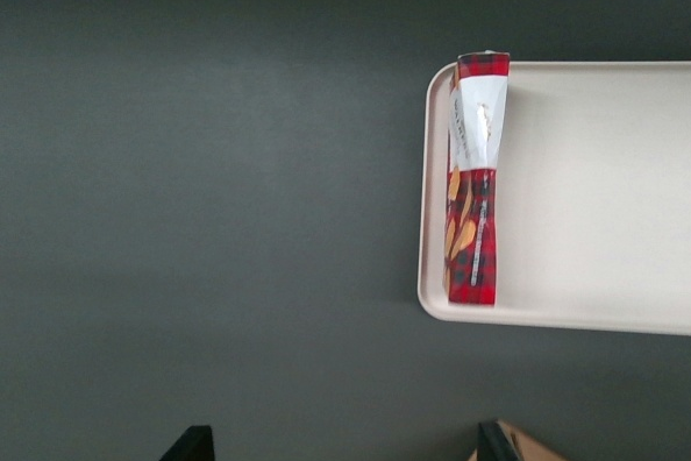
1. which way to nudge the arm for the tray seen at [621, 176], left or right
right
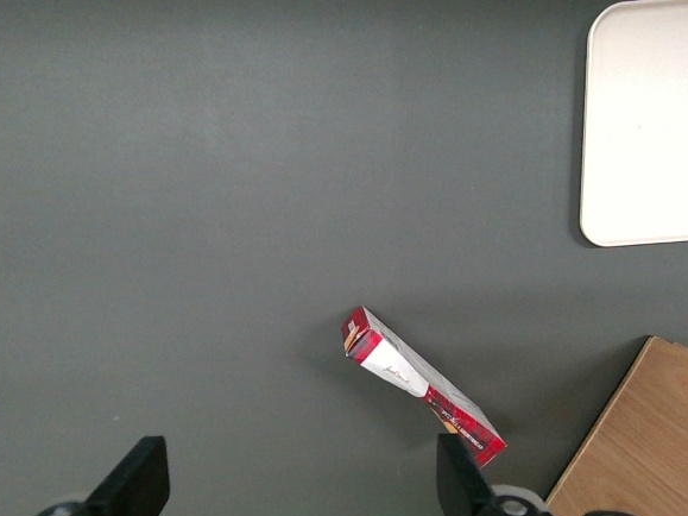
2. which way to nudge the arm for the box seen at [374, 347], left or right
right
